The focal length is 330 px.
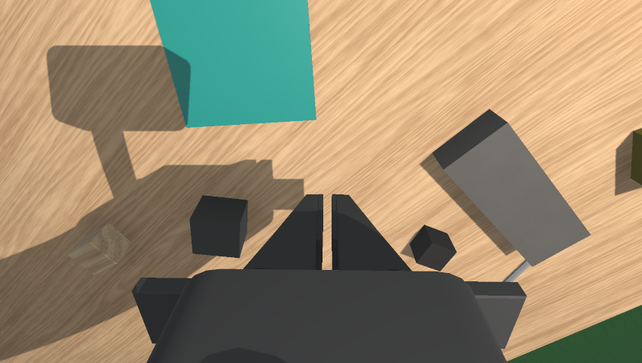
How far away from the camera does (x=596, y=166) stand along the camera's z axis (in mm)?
262

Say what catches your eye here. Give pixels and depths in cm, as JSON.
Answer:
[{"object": "block", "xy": [219, 226], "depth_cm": 25.0}, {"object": "tile", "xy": [238, 60], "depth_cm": 21.8}]

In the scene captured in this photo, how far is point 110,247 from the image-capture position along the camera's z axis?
10.97 inches

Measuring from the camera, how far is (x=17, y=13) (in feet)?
0.67

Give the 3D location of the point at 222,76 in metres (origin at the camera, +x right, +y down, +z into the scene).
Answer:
(-0.066, -0.070, 0.223)

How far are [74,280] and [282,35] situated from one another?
310 millimetres

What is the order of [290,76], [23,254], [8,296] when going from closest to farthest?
[290,76]
[23,254]
[8,296]

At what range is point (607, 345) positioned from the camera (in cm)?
143.9

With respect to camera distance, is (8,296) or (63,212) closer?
(63,212)

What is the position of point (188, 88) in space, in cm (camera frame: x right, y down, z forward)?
(-9.0, -6.3, 22.7)

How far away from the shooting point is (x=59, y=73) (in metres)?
0.22

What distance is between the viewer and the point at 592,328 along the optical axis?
1.38 m

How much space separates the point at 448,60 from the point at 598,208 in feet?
0.63

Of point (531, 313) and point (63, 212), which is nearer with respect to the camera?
point (63, 212)

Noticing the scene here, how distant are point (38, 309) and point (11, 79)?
0.25m

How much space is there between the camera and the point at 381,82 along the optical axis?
8.95 inches

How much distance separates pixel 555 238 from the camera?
26.4 cm

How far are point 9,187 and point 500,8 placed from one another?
386mm
